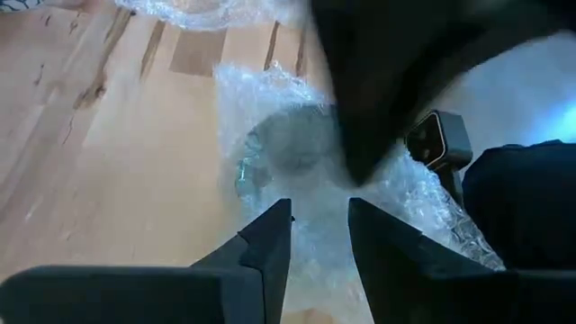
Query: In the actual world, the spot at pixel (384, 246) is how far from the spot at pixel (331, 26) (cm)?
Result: 6.6
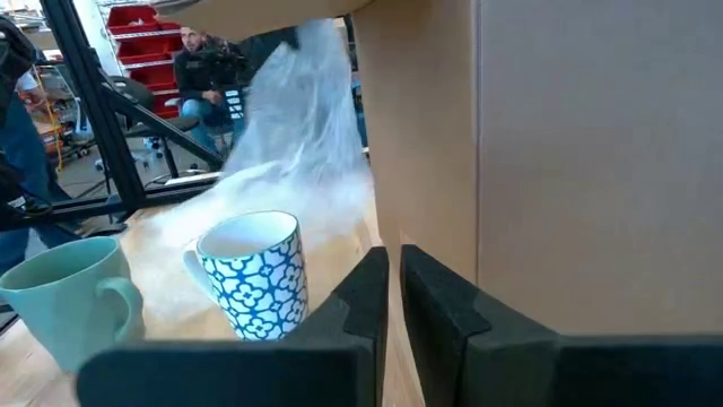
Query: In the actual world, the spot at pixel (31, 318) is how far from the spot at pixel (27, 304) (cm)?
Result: 1.5
